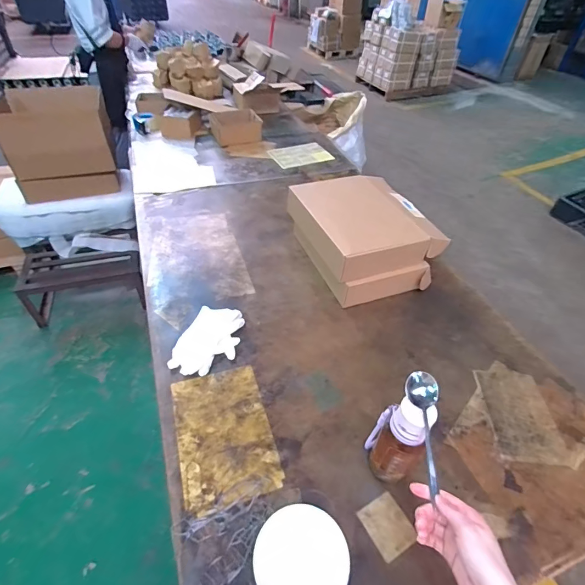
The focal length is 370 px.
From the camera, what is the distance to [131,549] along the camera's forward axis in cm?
122.2

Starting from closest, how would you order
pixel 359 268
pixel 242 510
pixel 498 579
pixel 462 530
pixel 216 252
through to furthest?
pixel 498 579 < pixel 462 530 < pixel 242 510 < pixel 359 268 < pixel 216 252

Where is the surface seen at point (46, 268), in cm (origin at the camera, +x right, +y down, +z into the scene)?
(-130.5, -12.7, 194.0)

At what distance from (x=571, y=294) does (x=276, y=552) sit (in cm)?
237.1

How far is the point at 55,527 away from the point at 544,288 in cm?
269.0

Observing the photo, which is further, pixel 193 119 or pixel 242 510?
pixel 193 119

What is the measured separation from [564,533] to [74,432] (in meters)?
1.616

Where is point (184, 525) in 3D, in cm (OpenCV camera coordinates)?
(-18.0, 38.7, 60.7)

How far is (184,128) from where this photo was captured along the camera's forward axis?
1.648 metres

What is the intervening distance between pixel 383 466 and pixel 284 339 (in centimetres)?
36.2

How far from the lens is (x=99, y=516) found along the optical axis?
50.43 inches

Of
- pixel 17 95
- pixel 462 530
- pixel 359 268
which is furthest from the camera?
pixel 17 95

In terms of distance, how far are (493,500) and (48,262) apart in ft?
7.022

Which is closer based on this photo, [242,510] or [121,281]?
[242,510]

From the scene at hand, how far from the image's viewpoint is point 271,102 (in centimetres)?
189.6

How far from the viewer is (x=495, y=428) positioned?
29.95 inches

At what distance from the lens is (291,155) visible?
1589mm

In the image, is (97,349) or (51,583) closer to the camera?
(51,583)

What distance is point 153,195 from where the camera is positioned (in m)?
1.334

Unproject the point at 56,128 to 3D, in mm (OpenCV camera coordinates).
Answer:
(-956, -667, 1484)

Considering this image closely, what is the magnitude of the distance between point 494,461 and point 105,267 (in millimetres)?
1889

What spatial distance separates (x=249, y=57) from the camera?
2.177m

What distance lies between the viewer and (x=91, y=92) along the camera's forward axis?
1.441m
